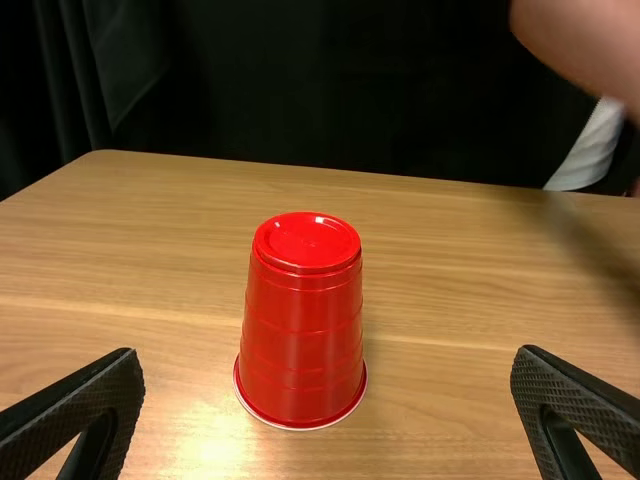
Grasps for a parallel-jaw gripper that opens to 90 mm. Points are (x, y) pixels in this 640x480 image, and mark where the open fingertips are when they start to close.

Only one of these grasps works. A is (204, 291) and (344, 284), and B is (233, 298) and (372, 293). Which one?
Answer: B

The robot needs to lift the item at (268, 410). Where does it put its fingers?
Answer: [[228, 287], [378, 293]]

